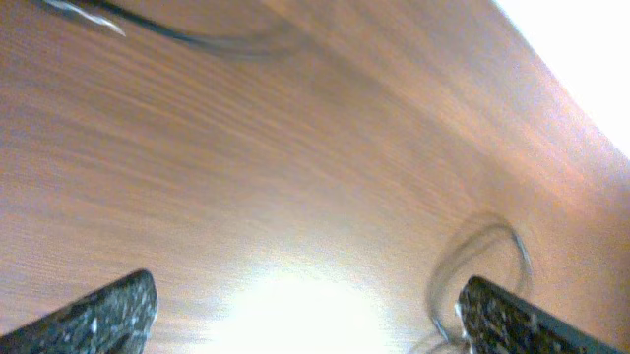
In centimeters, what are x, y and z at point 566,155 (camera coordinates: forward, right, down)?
(47.9, 37.9, -3.3)

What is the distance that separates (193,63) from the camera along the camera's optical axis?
0.228 meters

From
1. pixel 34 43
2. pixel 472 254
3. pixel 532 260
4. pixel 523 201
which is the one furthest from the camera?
pixel 532 260

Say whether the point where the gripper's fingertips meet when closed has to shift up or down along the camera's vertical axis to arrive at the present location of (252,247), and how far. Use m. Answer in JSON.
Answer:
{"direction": "down", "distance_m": 0.025}

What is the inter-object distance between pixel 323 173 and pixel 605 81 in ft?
1.235

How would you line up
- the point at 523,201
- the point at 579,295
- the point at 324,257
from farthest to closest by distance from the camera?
the point at 579,295 > the point at 523,201 > the point at 324,257

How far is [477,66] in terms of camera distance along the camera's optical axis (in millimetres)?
362

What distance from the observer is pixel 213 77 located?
0.236 m

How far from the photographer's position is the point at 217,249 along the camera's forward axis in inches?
10.06

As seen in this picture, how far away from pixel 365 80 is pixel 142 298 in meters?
0.261

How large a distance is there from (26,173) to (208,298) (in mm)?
150

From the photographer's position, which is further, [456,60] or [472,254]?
[472,254]

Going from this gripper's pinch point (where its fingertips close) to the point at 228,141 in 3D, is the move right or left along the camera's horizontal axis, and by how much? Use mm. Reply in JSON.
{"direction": "left", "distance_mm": 67}

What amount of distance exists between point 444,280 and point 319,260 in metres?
0.184

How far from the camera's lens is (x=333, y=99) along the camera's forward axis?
0.284 meters

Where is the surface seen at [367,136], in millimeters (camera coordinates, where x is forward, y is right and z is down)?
(306, 49, -40)

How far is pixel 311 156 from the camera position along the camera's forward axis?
28.2cm

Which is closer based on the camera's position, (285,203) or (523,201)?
(285,203)

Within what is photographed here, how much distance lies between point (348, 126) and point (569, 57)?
0.960 feet

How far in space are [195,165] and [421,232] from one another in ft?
0.828

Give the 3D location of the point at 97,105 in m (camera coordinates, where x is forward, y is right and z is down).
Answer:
(0.206, -0.142, -0.047)

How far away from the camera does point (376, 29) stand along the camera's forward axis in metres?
0.293

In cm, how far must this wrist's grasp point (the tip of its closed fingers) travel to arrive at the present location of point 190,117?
18.2

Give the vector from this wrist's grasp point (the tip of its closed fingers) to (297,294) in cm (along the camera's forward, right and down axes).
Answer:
(20.1, -1.6, 7.5)

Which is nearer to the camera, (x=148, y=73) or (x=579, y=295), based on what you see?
(x=148, y=73)

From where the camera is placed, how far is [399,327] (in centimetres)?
36.6

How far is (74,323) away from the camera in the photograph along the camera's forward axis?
63mm
